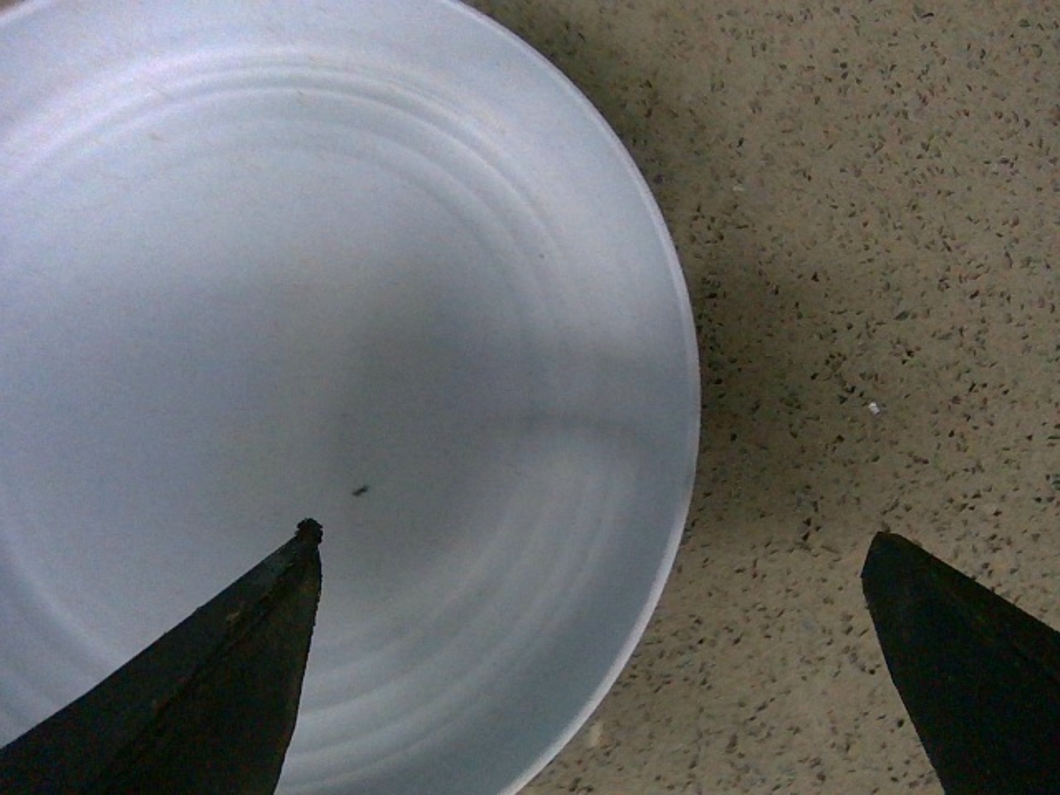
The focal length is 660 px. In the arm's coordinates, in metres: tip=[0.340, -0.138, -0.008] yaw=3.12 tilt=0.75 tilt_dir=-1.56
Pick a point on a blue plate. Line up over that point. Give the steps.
Blue plate: pixel (333, 298)
Where the gripper would land: (567, 554)
Gap right in the image ~ -0.062 m
Gap up in the image ~ 0.065 m
Image right, in the arm's axes = (cos(yaw), sin(yaw)) = (cos(3.12), sin(3.12)) = (-1.000, 0.022)
Image up, in the arm's axes = (-sin(yaw), cos(yaw)) = (-0.022, -1.000)
Move = gap right * image right + gap up * image up = -0.062 * (-1.000, 0.022) + 0.065 * (-0.022, -1.000) = (0.061, -0.066) m
New position = tip + move = (0.340, -0.138) + (0.061, -0.066) = (0.401, -0.204) m
Distance to move = sqrt(0.061**2 + (-0.066)**2) = 0.090 m
Lined up already (within 0.02 m)? 0.090 >= 0.02, so no
